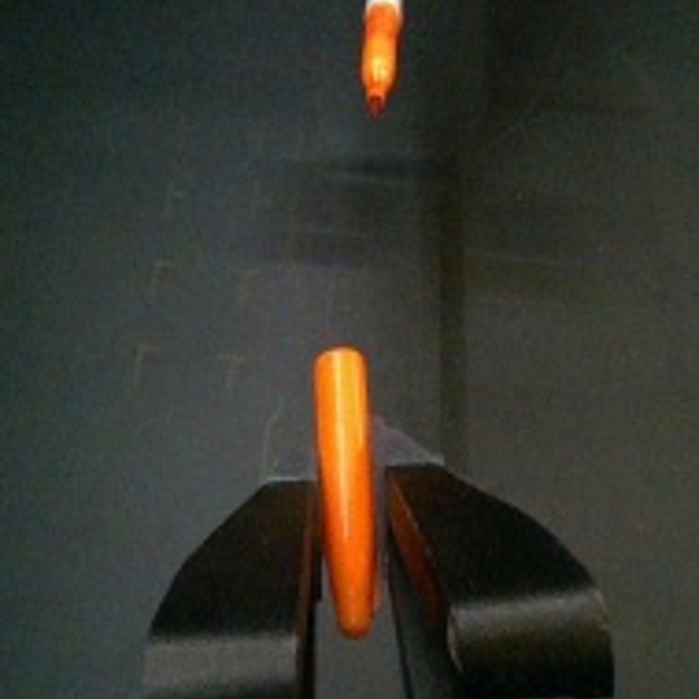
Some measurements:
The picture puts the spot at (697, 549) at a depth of 27.5 cm.
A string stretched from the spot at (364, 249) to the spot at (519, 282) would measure 8.8 cm.
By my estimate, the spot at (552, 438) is 29.4 cm from the camera.
